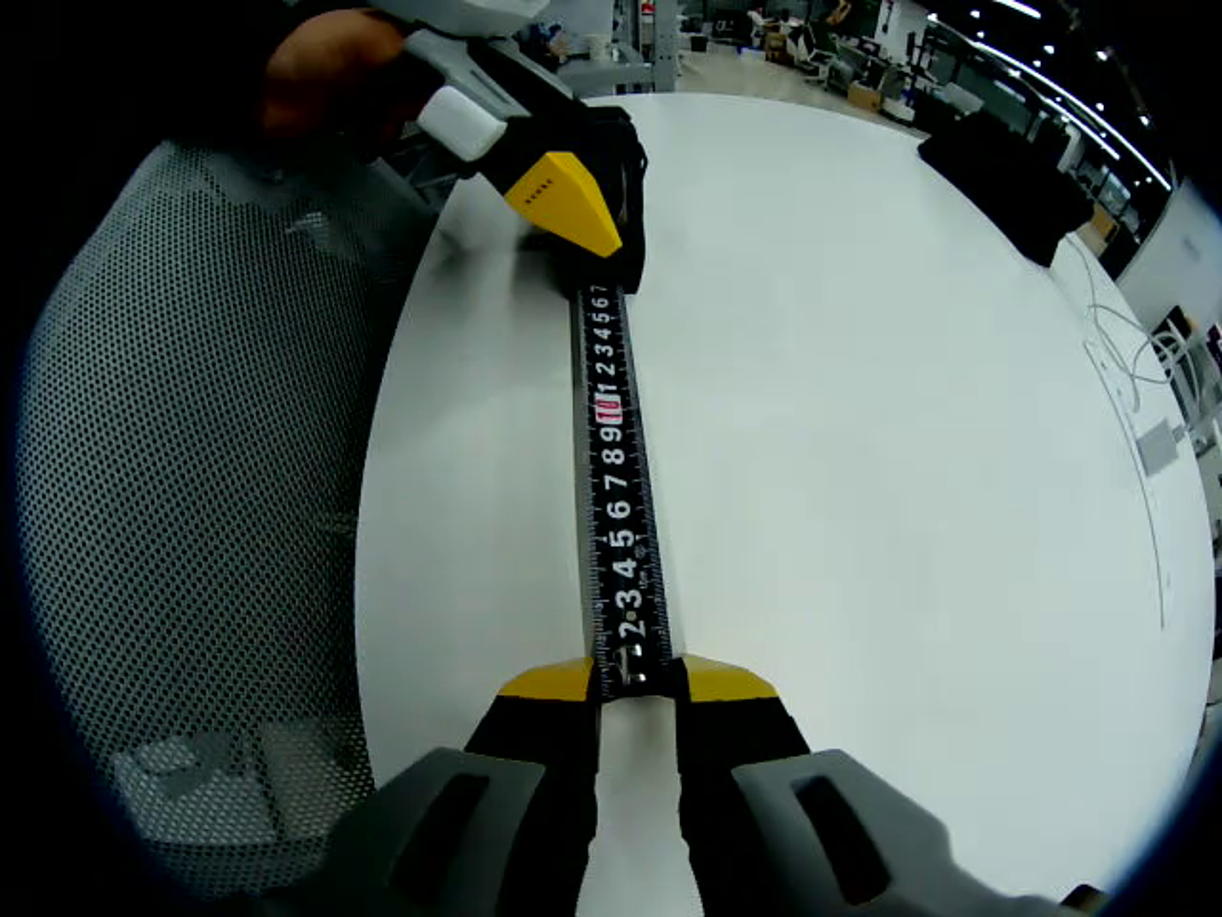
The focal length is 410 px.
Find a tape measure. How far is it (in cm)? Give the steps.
Position in the image: (621, 558)
Opposite edges: (579, 494), (650, 486)
Span in the image = sqrt((650 - 579)^2 + (494 - 486)^2) = 71 px
Physical span: about 2.4 cm
Depth = focal length * physical span / span in the image = 410 * 2.4 / 71 = 13.9 cm
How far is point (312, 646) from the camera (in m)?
0.126
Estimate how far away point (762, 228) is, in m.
0.211
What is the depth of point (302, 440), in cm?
15.2
